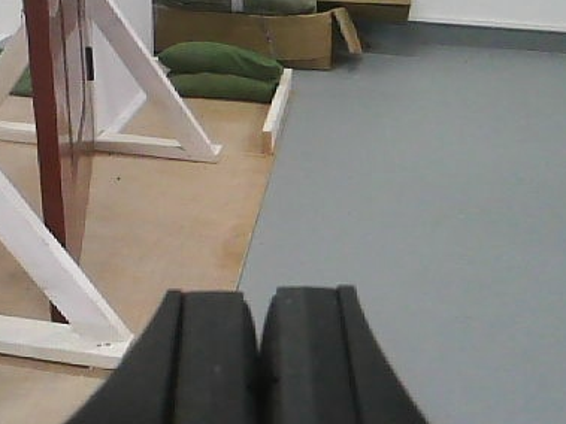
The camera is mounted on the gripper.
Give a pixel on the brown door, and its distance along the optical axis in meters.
x=56, y=51, 1.33 m
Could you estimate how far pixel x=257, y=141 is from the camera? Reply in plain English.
That's 2.43 m.
